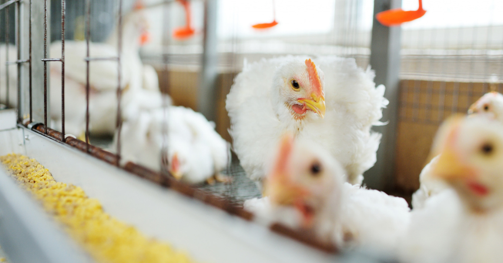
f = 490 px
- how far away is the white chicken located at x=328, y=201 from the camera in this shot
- About 23.3 in
